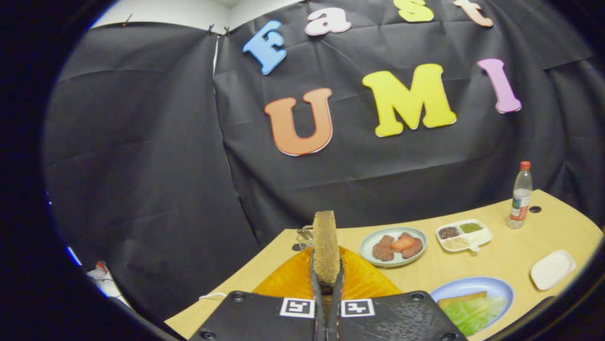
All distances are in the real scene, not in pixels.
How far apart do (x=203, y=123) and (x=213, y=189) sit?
0.374m

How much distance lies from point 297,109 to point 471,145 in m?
0.794

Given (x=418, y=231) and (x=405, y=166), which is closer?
(x=418, y=231)

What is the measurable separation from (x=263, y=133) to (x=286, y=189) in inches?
12.86

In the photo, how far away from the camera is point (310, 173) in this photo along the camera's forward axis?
87.5cm

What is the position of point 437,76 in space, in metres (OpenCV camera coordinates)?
(0.544, -0.450, 0.575)

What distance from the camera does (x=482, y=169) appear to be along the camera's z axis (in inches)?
22.19

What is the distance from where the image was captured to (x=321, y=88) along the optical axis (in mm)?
797

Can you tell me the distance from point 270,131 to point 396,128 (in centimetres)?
56.8

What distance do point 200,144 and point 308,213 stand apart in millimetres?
646

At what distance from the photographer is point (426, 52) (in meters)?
0.559

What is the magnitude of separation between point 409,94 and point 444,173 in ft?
1.327

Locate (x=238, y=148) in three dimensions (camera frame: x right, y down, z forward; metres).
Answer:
(-0.324, -0.119, 0.946)

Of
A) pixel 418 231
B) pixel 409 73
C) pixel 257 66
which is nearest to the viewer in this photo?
pixel 418 231

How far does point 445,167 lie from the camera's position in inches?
25.19

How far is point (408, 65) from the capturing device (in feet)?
2.018

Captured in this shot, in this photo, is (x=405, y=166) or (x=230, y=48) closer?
(x=405, y=166)

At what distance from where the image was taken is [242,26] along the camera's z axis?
2.777 feet

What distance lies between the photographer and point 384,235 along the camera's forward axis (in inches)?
22.20

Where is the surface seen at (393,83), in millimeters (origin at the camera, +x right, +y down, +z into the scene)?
(361, -412, 669)

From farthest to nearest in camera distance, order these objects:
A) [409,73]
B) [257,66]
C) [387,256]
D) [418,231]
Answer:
1. [257,66]
2. [409,73]
3. [418,231]
4. [387,256]

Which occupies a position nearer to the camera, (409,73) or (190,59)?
(409,73)

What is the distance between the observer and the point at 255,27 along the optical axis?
2.700 feet
